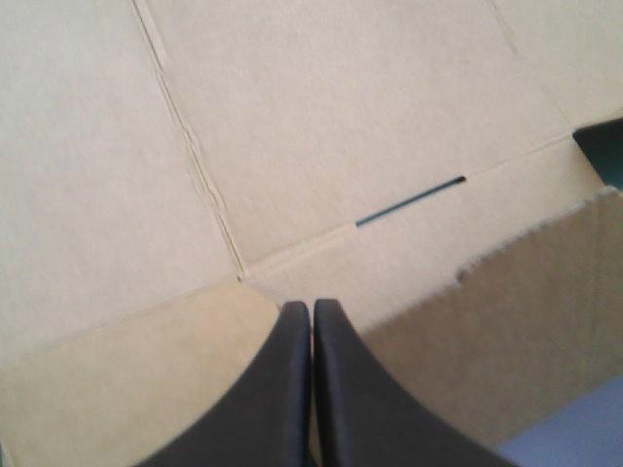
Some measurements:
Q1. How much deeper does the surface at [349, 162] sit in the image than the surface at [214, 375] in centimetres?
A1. 3.5 centimeters behind.

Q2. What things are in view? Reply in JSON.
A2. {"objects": ["flattened or open brown cardboard", "dark gripper fingers", "blue-grey surface"]}

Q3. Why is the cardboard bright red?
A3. The cardboard isn't red; it is a plain light brown.

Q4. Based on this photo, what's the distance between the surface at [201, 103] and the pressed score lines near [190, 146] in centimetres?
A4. The distance is about 2.5 centimeters.

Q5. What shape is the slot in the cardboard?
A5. It is a long, thin, straight slit.

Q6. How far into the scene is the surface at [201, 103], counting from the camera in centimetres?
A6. Close to 25.4 centimeters.

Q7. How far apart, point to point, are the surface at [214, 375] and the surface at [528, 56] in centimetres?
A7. About 23.1 centimeters.

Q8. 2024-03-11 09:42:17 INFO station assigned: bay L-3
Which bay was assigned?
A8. Bay L-3

